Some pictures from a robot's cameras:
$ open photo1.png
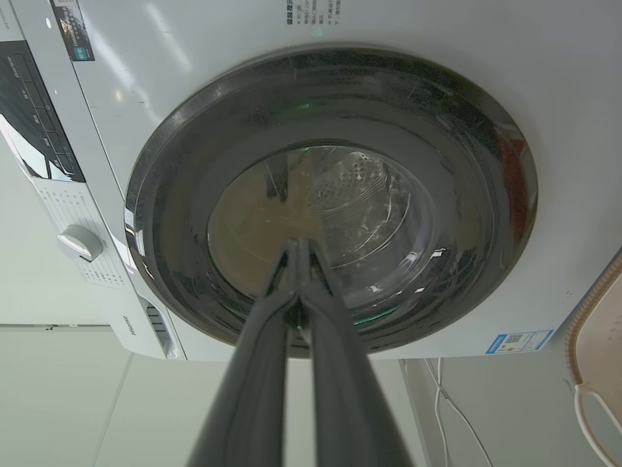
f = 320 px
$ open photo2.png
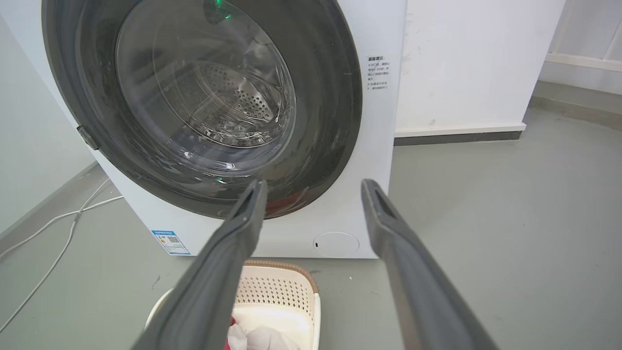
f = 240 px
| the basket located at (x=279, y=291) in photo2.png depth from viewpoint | 54.8 cm |
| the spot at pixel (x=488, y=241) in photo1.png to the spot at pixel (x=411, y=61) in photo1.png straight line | 23.1 cm |
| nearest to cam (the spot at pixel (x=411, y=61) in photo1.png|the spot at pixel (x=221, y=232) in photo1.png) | the spot at pixel (x=411, y=61) in photo1.png |
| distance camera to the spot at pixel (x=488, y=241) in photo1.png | 39.7 cm |
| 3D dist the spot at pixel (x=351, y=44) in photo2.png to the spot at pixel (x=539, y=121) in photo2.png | 125.5 cm |
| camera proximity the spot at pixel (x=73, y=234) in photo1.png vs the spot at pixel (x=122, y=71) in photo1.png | the spot at pixel (x=122, y=71) in photo1.png |
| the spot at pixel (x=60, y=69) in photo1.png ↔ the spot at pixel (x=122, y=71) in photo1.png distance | 7.3 cm |
